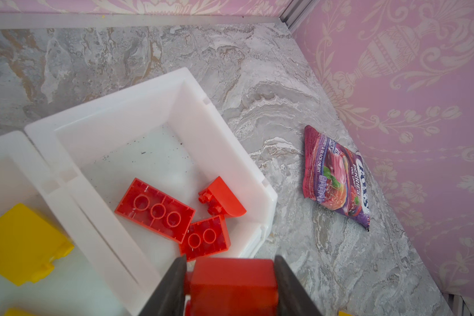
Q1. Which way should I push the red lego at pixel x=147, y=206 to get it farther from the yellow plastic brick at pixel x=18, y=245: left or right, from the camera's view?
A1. right

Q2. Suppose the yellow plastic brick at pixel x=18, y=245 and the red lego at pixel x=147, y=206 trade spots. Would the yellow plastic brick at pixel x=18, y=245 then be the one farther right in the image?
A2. yes

